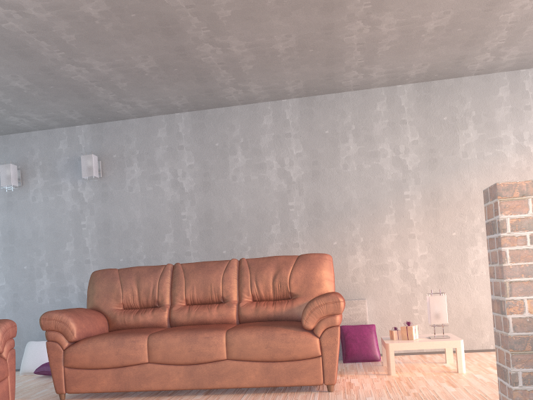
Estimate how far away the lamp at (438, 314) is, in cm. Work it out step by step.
Edge pixels: (438, 292), (442, 337)
Real size ≈ 34.7 cm
Size in the image = √((442 − 438)² + (337 − 292)²) = 45 px
Focal length ≈ 620 px
Depth = focal length × real size / size in the image = 620 × 34.7 / 45 = 478.1 cm
